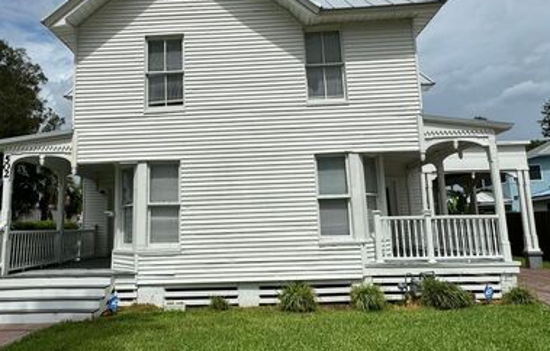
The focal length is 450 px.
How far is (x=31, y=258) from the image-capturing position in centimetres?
1093

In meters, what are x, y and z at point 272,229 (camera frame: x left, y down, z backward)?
(0.09, 1.21, -10.12)

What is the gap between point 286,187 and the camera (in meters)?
10.2

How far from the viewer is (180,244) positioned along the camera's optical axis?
32.8 ft

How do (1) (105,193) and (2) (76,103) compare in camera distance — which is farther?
(1) (105,193)

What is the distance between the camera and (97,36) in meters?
10.6

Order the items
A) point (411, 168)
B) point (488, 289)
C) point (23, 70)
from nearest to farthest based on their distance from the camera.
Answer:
point (488, 289)
point (411, 168)
point (23, 70)

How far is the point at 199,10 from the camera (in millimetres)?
10664

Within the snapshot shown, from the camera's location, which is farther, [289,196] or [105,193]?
[105,193]

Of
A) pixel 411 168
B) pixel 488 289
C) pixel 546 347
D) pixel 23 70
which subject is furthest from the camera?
pixel 23 70

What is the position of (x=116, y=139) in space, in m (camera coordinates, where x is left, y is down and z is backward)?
(3.71, -0.84, -10.27)

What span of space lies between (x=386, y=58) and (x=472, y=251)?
4783 mm

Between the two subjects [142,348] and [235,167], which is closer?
[142,348]

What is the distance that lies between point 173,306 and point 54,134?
16.1ft

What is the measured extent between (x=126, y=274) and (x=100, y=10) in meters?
6.36

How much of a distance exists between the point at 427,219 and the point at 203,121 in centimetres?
546

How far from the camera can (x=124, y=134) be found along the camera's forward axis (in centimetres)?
1029

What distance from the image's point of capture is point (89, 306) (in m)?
9.02

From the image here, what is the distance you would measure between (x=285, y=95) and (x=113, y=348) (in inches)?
255

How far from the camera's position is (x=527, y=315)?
833 cm

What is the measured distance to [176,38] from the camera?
10.7m

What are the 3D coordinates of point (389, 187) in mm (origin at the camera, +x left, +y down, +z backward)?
(-3503, 365, -14185)

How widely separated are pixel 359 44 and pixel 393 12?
101 cm
